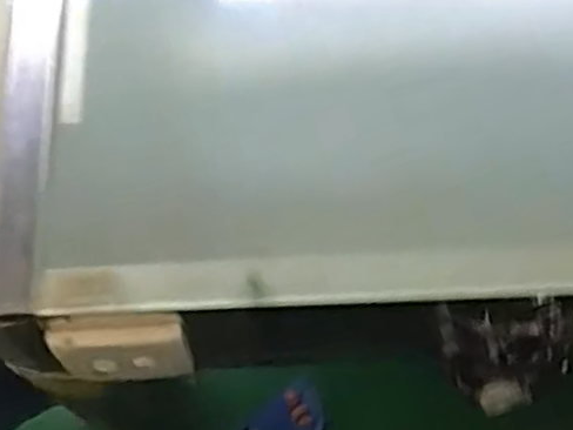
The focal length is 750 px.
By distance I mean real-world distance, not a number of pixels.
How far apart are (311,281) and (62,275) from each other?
15.4cm

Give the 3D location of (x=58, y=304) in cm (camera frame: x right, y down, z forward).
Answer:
(-13.7, 5.4, 44.8)

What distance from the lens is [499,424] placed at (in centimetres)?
103.9

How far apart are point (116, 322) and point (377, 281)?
0.169 metres

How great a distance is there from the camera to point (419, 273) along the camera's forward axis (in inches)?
18.39

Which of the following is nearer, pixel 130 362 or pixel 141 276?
pixel 141 276

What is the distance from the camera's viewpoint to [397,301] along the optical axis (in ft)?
1.528

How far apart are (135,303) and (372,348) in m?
0.200

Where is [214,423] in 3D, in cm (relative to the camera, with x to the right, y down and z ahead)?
(-10.7, 30.9, 111.1)

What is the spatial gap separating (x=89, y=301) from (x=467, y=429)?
0.751m

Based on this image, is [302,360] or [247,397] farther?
[247,397]

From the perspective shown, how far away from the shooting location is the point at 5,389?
753mm

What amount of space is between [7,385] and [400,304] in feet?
1.536

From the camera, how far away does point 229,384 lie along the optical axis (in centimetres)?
111.1

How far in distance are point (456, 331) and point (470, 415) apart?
2.000ft

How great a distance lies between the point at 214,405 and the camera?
1.109 m

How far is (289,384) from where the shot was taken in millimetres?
1138

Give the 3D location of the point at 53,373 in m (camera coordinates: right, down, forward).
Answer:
(-0.183, 0.124, 0.584)

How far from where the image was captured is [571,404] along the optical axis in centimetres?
100.4

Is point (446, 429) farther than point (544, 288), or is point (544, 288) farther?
point (446, 429)

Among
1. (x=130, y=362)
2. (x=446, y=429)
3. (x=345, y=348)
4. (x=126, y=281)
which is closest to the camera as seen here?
(x=126, y=281)

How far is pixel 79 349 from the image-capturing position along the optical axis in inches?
19.07

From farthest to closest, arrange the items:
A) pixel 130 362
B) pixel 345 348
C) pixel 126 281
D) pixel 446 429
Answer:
pixel 446 429 → pixel 345 348 → pixel 130 362 → pixel 126 281
